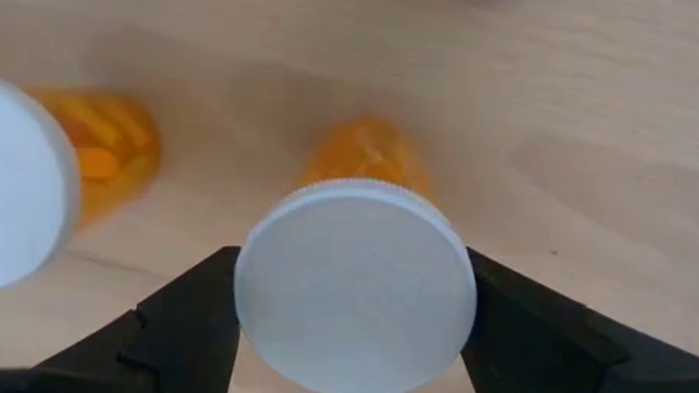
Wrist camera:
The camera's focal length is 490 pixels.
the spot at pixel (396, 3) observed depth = 15.1 centimetres
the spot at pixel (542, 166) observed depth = 16.5 centimetres
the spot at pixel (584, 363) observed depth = 6.5 centimetres
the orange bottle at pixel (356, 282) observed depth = 9.6 centimetres
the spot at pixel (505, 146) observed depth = 16.3 centimetres
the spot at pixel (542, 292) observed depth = 8.4 centimetres
